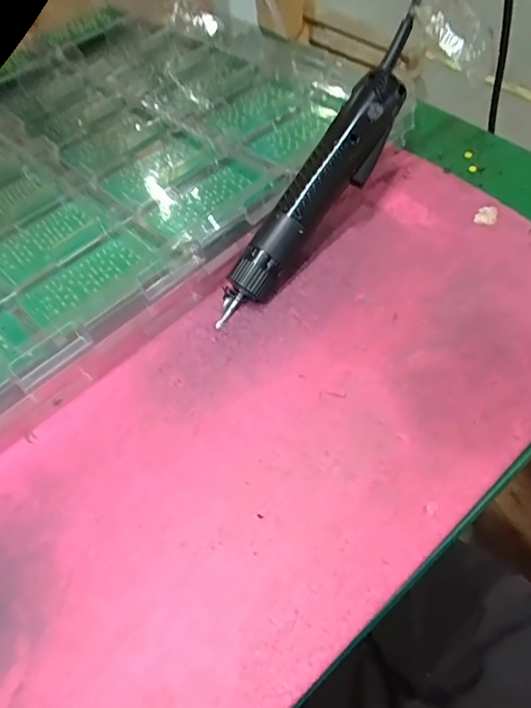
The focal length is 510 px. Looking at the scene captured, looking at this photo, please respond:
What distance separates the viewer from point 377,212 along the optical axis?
0.438 meters

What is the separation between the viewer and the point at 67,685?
0.864 feet

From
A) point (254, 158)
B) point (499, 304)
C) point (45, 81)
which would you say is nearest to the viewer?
point (499, 304)

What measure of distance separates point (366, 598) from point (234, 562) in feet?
0.244

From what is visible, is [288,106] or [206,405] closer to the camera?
[206,405]

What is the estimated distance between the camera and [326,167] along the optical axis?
37.5 cm

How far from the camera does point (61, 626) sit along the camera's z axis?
0.279 meters

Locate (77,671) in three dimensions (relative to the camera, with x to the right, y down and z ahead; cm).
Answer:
(-9.7, 16.4, 26.6)

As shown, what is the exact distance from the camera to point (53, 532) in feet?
1.012

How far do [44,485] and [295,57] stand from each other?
1.586 ft

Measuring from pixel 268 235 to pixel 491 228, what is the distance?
18.2cm

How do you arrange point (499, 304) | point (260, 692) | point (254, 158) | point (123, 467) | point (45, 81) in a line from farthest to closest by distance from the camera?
point (45, 81)
point (254, 158)
point (499, 304)
point (123, 467)
point (260, 692)

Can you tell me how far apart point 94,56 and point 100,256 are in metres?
0.329

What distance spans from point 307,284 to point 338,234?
0.058 metres

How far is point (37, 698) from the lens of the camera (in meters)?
0.261

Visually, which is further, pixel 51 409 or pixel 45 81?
pixel 45 81

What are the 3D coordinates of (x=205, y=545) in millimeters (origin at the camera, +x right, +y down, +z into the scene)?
(-35, 110, 297)

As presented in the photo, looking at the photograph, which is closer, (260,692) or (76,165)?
(260,692)

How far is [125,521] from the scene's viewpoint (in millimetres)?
310

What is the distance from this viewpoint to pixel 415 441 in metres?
0.323

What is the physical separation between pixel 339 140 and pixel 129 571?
0.318 meters

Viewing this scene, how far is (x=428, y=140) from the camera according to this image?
48.9 centimetres

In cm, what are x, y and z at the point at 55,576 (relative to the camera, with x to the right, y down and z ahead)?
(-12.0, 12.7, 29.4)
